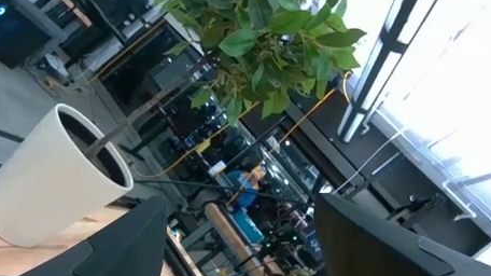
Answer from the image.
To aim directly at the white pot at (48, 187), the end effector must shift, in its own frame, down.
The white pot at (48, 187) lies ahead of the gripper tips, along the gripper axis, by 24.3cm.
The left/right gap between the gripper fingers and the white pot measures 18.2cm left.
